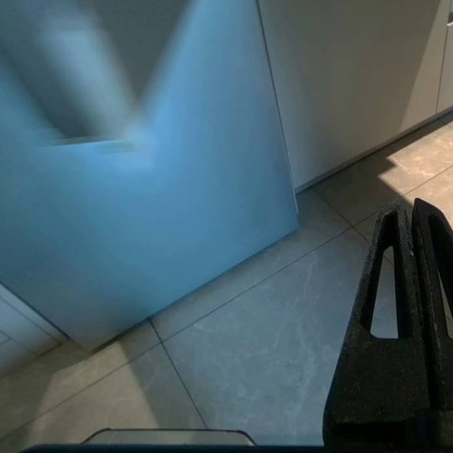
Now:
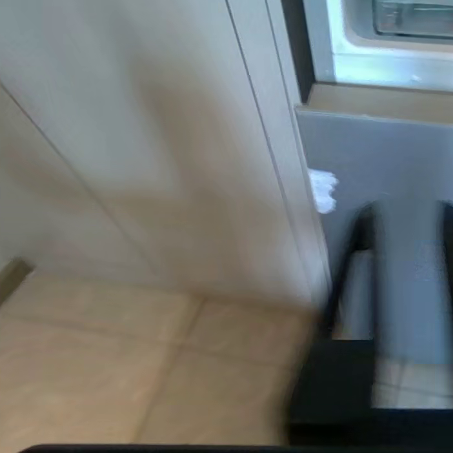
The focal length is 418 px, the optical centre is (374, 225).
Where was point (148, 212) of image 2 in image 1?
out of view
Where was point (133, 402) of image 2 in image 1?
out of view
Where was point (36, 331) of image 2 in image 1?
out of view
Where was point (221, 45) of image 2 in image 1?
out of view
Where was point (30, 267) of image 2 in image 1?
out of view
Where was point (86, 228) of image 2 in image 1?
out of view
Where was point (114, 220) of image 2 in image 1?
out of view
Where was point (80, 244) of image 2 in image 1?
out of view
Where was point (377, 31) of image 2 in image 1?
out of view
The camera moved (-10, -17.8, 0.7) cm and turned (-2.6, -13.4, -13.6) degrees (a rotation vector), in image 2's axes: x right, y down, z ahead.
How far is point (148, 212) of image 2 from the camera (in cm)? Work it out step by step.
Same point in image 1: out of view, so can't triangulate
Depth by eye ≈ 90.8 cm
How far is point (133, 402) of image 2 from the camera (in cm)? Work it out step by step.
Same point in image 1: out of view, so can't triangulate
Depth by eye ≈ 104.9 cm
